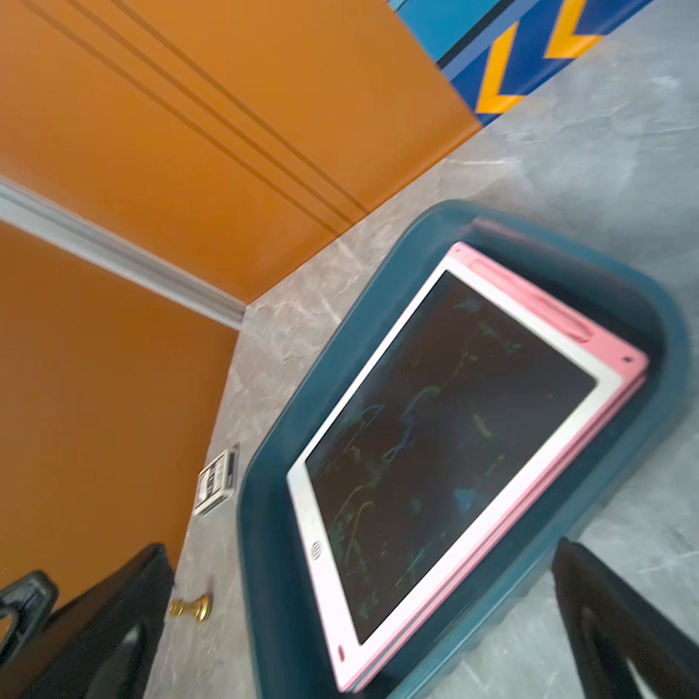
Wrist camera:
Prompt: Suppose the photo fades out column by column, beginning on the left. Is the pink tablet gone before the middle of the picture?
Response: No

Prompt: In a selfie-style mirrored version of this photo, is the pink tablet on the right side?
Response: No

